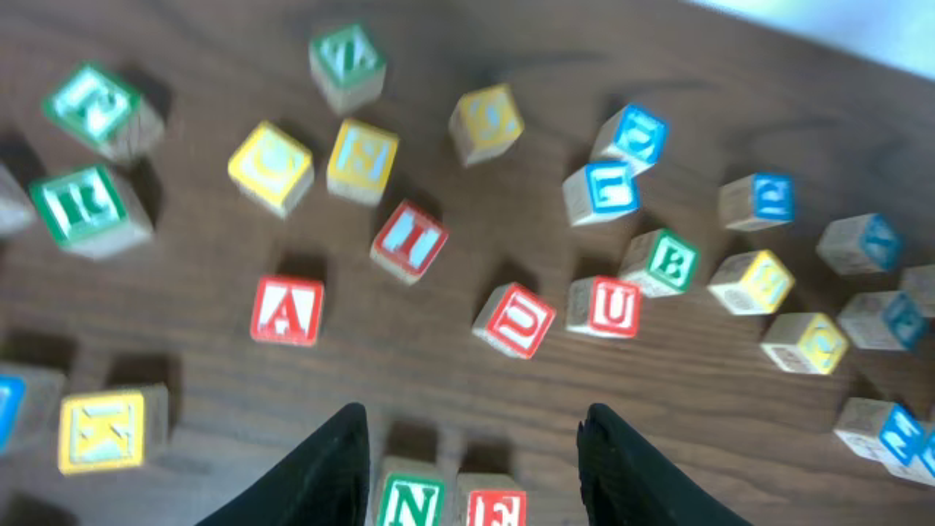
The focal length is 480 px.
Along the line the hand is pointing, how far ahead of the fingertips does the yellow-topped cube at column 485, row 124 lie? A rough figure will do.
199 mm.

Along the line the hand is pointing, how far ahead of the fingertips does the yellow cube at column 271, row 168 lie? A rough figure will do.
156 mm.

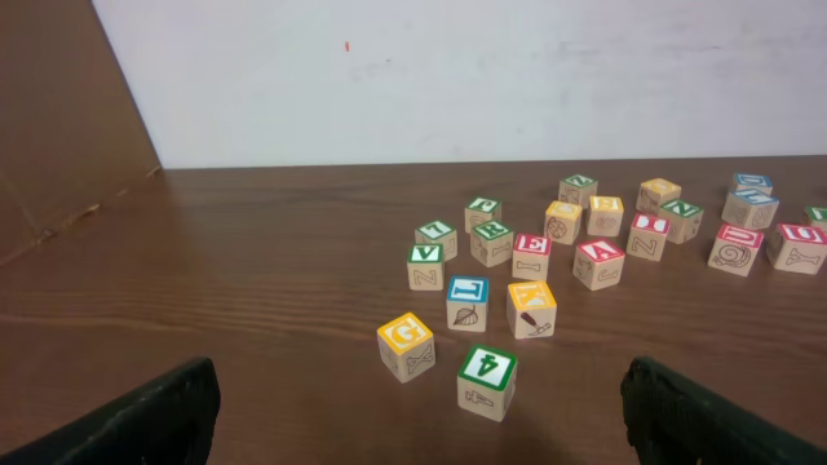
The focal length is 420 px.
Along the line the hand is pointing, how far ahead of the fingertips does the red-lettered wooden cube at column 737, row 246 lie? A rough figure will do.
237 mm.

